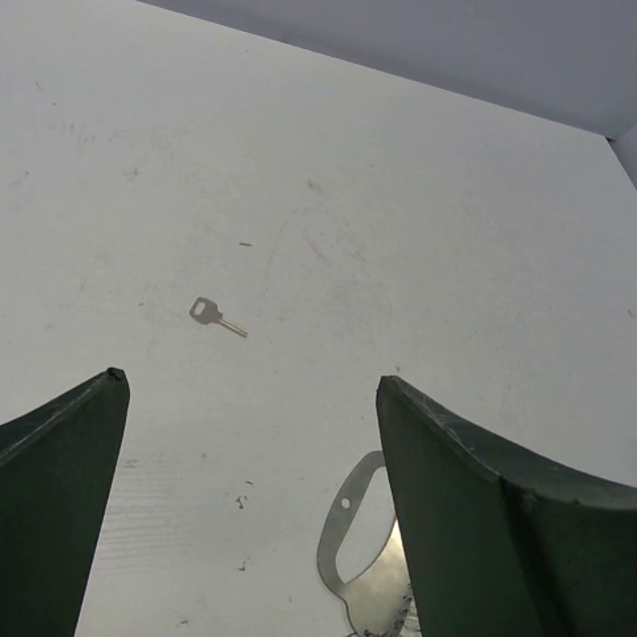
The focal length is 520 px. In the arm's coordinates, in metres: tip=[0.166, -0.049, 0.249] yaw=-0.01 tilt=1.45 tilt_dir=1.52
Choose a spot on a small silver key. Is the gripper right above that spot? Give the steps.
Small silver key: pixel (206, 312)
Where the gripper would land: (130, 530)
Gap right in the picture ≈ 0.036 m
Gap up in the picture ≈ 0.177 m
Picture right, in the arm's axes = (cos(yaw), sin(yaw)) = (cos(-0.01), sin(-0.01)) = (1.000, -0.010)
Picture up, in the arm's axes = (-sin(yaw), cos(yaw)) = (0.010, 1.000)
Move = gap right × picture right + gap up × picture up = 0.036 × (1.000, -0.010) + 0.177 × (0.010, 1.000) = (0.038, 0.177) m
New position = tip + move = (0.166, -0.049) + (0.038, 0.177) = (0.204, 0.128) m
Length of the move = √(0.038² + 0.177²) = 0.181 m
Lined up (within 0.02 m)? 0.181 ≥ 0.02, so no
